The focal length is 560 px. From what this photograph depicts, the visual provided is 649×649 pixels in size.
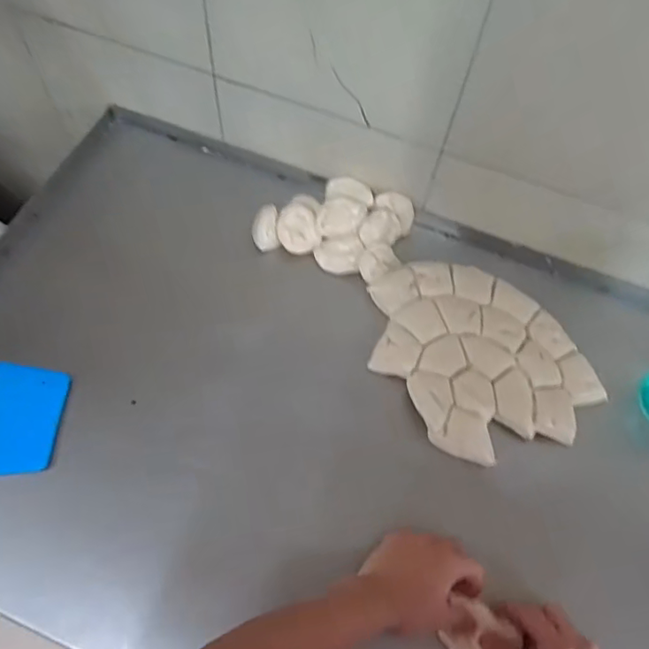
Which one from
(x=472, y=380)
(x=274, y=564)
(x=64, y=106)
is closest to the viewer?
(x=274, y=564)

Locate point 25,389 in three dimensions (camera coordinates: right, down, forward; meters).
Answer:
(-0.325, 0.071, 0.606)

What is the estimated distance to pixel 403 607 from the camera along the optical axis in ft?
1.565

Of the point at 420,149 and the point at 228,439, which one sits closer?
the point at 228,439

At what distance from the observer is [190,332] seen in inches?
24.79

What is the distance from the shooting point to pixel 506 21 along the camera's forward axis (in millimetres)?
508

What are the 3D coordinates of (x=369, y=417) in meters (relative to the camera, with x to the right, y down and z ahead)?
(0.052, 0.108, 0.648)

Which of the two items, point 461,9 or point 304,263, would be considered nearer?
point 461,9

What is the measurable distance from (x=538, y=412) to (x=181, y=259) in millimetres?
448

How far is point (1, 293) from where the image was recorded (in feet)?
2.206

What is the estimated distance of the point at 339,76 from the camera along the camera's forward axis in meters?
0.623

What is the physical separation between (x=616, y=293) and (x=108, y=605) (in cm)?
68.4

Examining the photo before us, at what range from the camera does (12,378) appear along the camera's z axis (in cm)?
61.4

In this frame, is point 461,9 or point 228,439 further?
point 228,439

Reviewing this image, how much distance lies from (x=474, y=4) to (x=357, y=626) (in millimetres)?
546

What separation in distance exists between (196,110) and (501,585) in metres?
0.685

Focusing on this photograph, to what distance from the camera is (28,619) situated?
21.07 inches

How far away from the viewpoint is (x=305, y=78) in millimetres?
639

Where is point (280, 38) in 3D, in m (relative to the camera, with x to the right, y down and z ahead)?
(-0.048, -0.313, 0.610)

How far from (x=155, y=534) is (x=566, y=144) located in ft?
1.876

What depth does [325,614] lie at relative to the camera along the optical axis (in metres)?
0.422

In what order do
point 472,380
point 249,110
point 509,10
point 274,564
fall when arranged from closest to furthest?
point 509,10 < point 274,564 < point 472,380 < point 249,110

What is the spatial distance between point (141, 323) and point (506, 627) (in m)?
0.494
